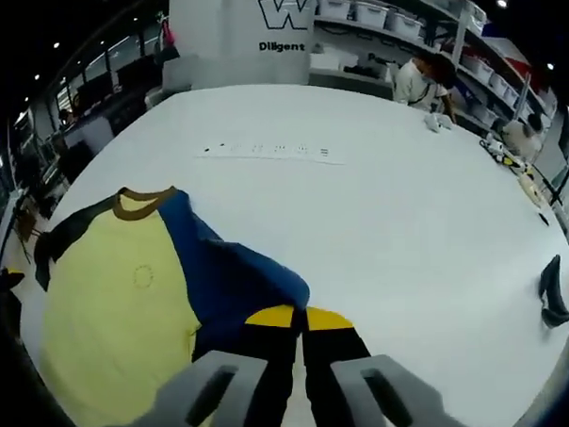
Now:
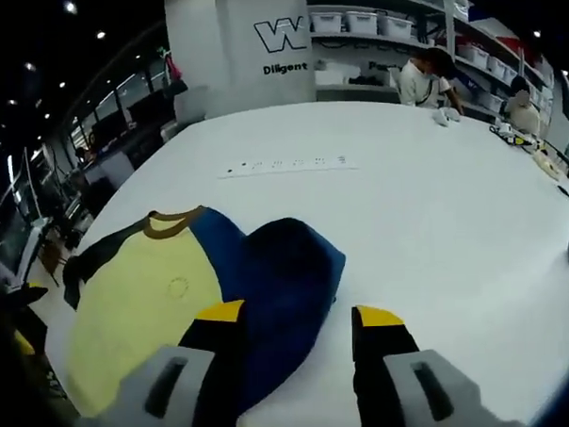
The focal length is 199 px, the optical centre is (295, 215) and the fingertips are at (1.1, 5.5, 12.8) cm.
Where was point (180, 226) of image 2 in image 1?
[150, 208]
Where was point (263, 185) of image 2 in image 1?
[240, 169]
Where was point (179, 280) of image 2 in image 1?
[144, 268]
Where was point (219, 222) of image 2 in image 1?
[188, 209]
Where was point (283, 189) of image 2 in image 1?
[260, 176]
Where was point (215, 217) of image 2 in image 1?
[185, 202]
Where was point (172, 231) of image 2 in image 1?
[142, 213]
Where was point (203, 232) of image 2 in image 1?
[172, 218]
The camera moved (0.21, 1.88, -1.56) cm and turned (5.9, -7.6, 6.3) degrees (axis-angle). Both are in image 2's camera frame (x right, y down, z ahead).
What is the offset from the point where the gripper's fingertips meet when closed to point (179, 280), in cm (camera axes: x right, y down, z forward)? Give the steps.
In image 1: (144, 268)
Lens distortion: too large to triangulate
Estimated depth ≈ 20.6 cm
Right of the camera ≈ -14.4 cm
Down from the camera ≈ 8.1 cm
From the fingertips = (right, down, depth) − fingertips = (-14.4, 8.1, 20.6) − (1.1, 5.5, 12.8) = (-15.5, 2.6, 7.8) cm
Between the fingers? no
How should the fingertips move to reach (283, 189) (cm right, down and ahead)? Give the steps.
In image 1: (260, 176)
Lens distortion: too large to triangulate
Estimated depth ≈ 32.1 cm
Right of the camera ≈ -2.1 cm
Down from the camera ≈ -4.1 cm
From the fingertips = (right, down, depth) − fingertips = (-2.1, -4.1, 32.1) − (1.1, 5.5, 12.8) = (-3.2, -9.6, 19.3) cm
Between the fingers? no
